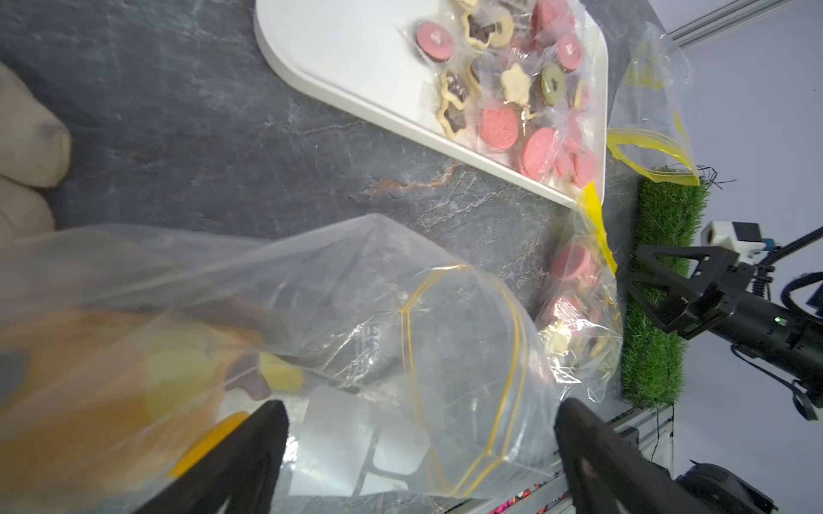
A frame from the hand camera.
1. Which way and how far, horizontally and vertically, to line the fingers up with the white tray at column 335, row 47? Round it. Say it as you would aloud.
Five centimetres to the left and twelve centimetres up.
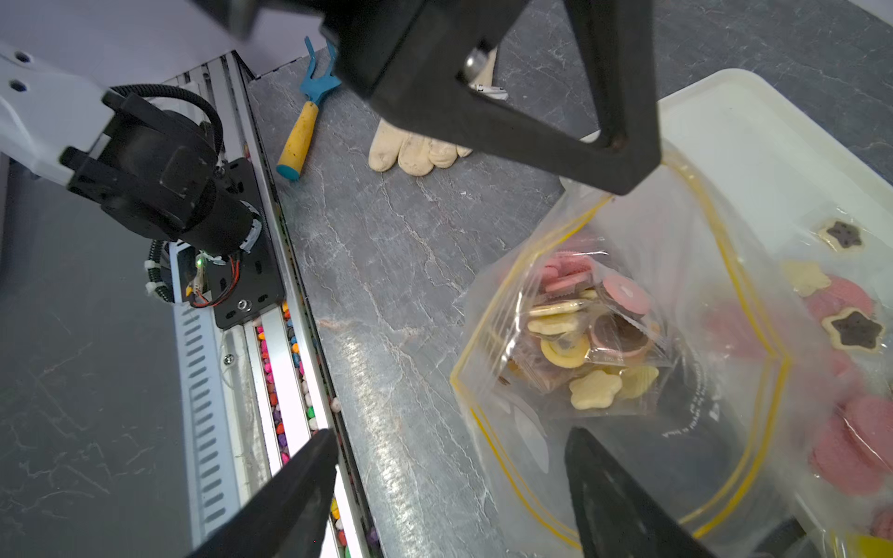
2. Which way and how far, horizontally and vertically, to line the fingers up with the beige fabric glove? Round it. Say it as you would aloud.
Four centimetres to the left and four centimetres up.
